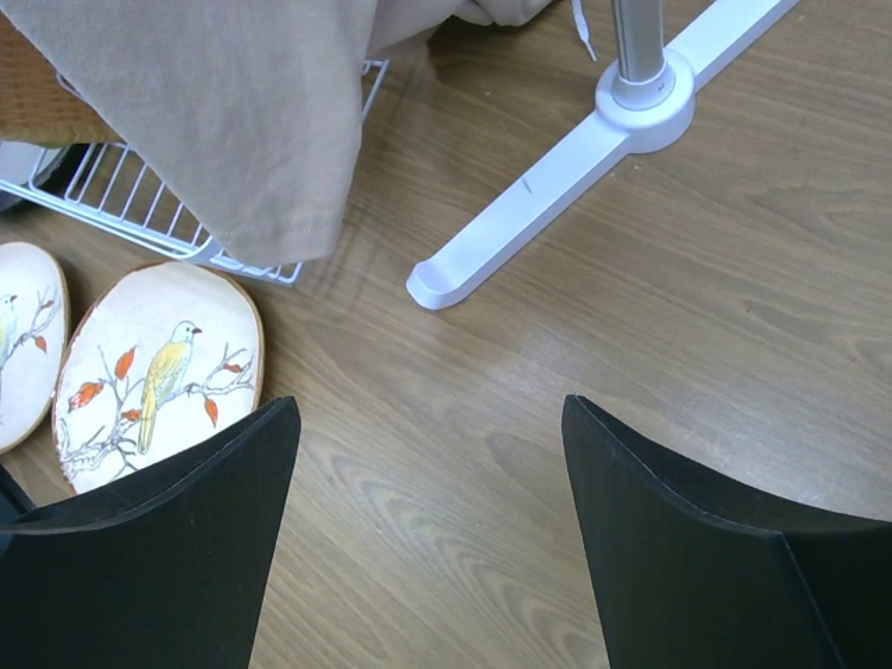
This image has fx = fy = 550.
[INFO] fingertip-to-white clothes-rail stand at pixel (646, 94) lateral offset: Right by 4.7 in
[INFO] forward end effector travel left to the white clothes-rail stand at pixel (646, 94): 8.9 in
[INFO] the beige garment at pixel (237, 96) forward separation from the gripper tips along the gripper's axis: 4.7 in
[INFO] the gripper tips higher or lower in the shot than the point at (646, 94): Lower
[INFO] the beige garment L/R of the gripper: Left
